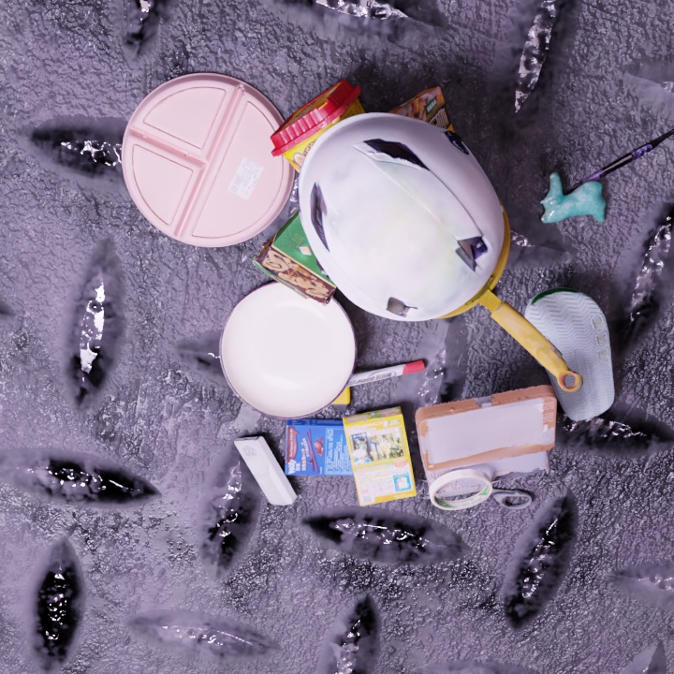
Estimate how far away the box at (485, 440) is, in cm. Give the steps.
Edge pixels: (419, 446), (555, 426)
Physical size ≈ 19.0 cm
Size in pixels = √((555 - 419)² + (446 - 426)²) = 137 px
Focal length ≈ 860 px
Depth = focal length × physical size / size in pixels = 860 × 19.0 / 137 = 119.3 cm
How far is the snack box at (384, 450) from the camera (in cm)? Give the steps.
Edge pixels: (370, 411), (388, 501)
Physical size ≈ 13.6 cm
Size in pixels = √((388 - 370)² + (501 - 411)²) = 92 px
Depth = focal length × physical size / size in pixels = 860 × 13.6 / 92 = 127.1 cm
